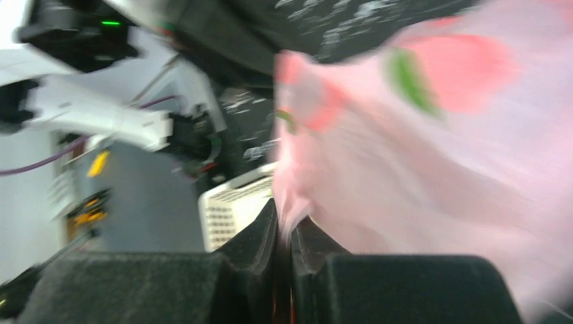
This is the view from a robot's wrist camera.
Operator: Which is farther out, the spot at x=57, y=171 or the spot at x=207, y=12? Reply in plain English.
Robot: The spot at x=57, y=171, by depth.
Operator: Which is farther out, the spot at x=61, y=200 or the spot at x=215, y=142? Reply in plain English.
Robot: The spot at x=61, y=200, by depth.
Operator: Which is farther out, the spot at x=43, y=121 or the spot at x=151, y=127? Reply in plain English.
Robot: The spot at x=151, y=127, by depth.
